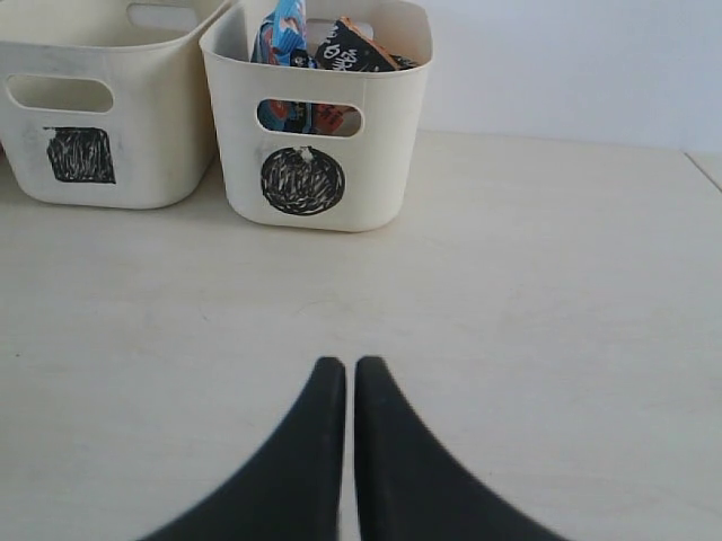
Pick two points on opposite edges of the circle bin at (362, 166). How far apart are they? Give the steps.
Actual span ≈ 15.7 cm
Edge pixels: (214, 116), (419, 116)
Span in the image = 419 - 214 = 205 px
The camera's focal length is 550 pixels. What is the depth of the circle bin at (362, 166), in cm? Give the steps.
Depth = focal length * actual span / span in the image = 550 * 15.7 / 205 = 42.1 cm
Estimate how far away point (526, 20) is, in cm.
58.1
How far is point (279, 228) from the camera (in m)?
0.478
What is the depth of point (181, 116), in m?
0.475
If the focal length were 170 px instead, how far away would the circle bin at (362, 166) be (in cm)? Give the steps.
Depth = focal length * actual span / span in the image = 170 * 15.7 / 205 = 13.0 cm
